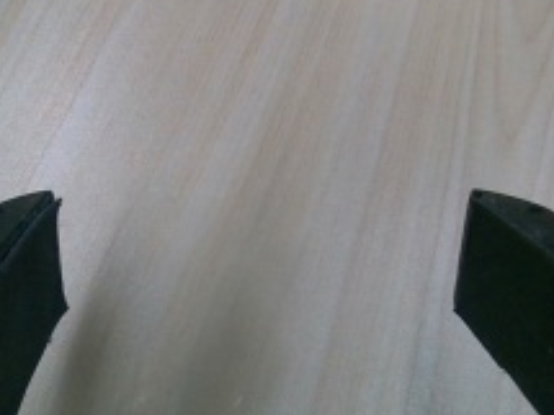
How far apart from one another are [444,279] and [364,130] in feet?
0.150

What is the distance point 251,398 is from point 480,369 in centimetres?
6.0

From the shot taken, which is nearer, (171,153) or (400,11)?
(171,153)

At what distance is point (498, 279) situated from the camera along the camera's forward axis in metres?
0.089

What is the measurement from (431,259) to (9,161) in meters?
0.112

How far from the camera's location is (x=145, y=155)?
0.141 m

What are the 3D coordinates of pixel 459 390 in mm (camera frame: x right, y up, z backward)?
(44, -45, -145)

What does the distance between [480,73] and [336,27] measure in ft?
0.157

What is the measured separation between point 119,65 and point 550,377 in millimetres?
120

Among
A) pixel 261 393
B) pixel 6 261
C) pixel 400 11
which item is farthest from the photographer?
pixel 400 11

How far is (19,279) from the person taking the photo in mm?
75

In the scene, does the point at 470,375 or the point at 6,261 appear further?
the point at 470,375

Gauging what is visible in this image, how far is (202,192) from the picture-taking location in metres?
0.142

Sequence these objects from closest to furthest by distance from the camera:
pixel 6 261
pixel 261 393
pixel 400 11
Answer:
pixel 6 261
pixel 261 393
pixel 400 11

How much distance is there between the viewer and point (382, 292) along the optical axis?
0.148 meters

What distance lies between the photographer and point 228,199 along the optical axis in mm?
144

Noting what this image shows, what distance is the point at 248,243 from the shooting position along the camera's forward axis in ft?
0.465

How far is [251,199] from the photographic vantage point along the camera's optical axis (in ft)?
0.477

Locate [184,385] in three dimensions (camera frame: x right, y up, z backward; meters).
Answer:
(-0.021, -0.040, -0.126)

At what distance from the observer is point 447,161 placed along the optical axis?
0.167 m

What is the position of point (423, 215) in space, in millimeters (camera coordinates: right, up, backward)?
(39, -2, -158)

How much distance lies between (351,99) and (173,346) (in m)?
0.086
